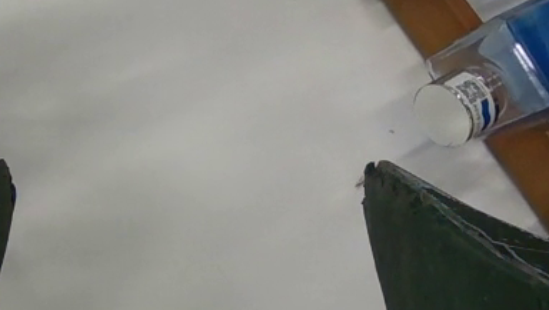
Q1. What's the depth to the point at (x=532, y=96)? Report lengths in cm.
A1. The camera is 31.1cm from the point at (x=532, y=96).

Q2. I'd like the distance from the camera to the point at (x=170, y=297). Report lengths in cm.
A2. That's 29.0cm.

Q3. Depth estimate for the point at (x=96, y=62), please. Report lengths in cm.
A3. It's 31.7cm away.

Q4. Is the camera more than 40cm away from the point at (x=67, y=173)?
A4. no

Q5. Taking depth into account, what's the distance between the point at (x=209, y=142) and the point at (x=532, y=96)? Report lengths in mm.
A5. Roughly 159mm in a straight line.

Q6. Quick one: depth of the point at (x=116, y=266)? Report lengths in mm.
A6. That's 285mm.

